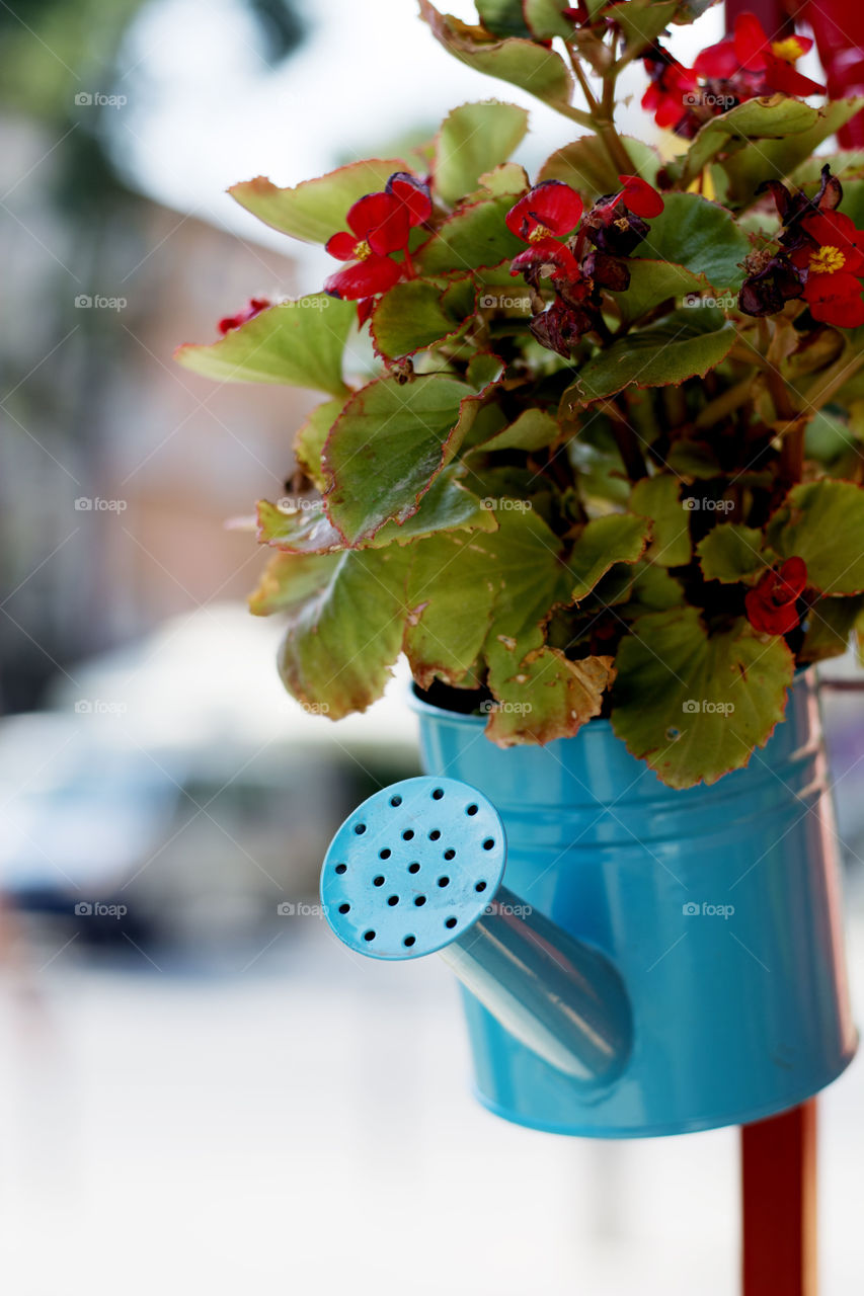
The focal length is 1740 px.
Question: Quick one: is the blue watering can seen at (614,924) under 100 millimetres wide? Write 1 for yes and 0 for no.
Answer: 0

Question: In the real world, how long is the red begonia flower seen at (758,57), in millimetres? Answer in a sentence.
Answer: It's 41 millimetres long.

Question: How long is the metal watering can rim in actual size, in millimetres? Answer in a sentence.
Answer: It measures roughly 142 millimetres.

